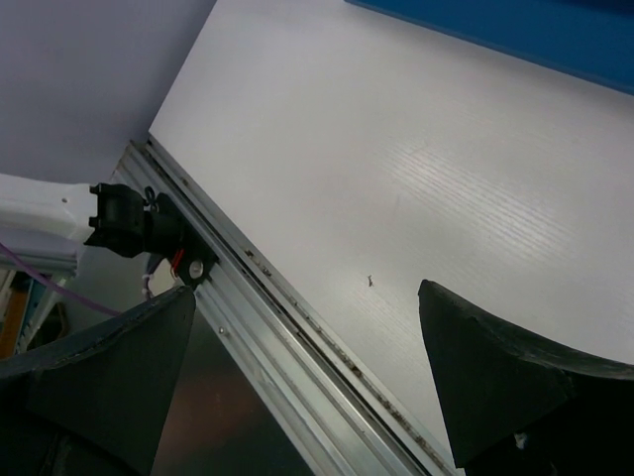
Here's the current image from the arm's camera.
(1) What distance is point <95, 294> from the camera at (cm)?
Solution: approximately 74.4 centimetres
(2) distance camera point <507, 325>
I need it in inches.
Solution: approximately 3.8 inches
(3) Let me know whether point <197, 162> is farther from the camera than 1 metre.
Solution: no
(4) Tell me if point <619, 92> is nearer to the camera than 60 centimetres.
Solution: yes
